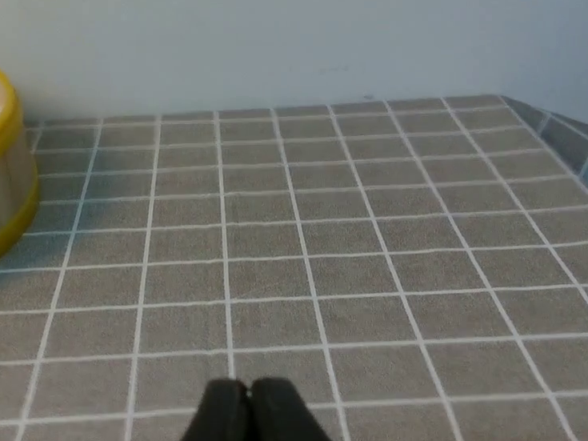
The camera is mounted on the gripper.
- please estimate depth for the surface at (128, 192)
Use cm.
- About 49.0 cm.
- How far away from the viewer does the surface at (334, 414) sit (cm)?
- About 32.3 cm.
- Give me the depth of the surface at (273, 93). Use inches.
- About 23.9 in.
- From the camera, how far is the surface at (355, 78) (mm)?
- About 610 mm.
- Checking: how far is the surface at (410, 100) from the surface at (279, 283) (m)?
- About 0.278 m.
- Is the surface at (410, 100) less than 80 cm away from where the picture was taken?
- Yes.
